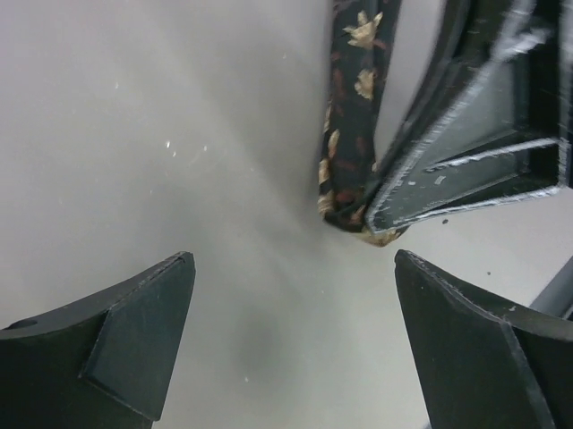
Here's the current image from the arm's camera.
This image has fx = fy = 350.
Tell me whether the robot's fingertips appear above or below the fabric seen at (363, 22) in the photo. Below.
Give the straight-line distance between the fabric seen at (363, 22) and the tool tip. Approx. 17.4 centimeters.
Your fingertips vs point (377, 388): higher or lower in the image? Higher.
